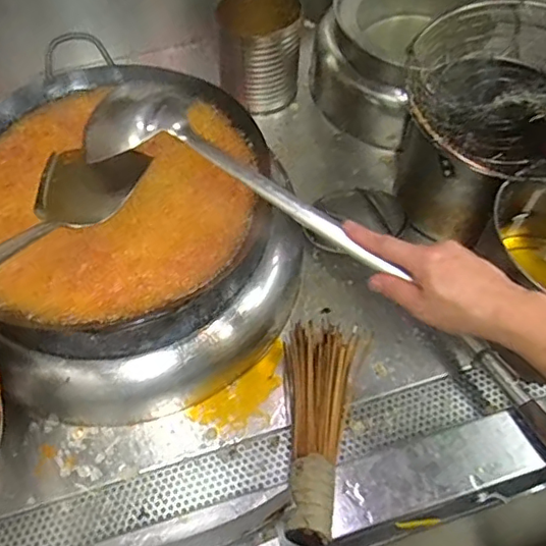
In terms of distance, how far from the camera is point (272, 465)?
30.01 inches

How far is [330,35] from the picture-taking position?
41.53 inches

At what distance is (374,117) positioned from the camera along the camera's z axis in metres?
1.08

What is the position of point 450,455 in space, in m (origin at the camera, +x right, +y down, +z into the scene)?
(0.218, 0.225, 0.717)

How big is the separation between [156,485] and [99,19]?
4.095 feet

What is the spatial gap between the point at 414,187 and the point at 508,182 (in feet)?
0.75

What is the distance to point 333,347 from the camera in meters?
0.79

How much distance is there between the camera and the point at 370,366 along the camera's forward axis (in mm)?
826

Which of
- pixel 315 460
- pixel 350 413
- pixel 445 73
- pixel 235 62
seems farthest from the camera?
pixel 235 62

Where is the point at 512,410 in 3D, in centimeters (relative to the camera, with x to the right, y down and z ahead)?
(30.8, 17.6, 75.3)

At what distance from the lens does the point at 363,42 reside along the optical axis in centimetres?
111.4

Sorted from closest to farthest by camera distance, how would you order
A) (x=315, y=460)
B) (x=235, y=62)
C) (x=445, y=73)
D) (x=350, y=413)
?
(x=315, y=460)
(x=350, y=413)
(x=445, y=73)
(x=235, y=62)

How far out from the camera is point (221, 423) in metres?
0.78

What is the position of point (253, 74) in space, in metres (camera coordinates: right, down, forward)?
(-0.038, -0.371, 1.062)

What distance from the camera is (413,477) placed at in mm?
703

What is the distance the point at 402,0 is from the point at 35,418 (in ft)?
3.21

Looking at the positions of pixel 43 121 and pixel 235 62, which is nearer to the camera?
pixel 43 121

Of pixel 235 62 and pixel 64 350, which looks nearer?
pixel 64 350

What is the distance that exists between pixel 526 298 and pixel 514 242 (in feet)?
1.31

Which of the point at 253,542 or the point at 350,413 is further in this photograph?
the point at 350,413

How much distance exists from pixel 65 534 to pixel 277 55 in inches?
33.42

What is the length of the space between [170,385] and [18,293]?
221 mm

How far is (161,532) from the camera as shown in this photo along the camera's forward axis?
2.169 ft
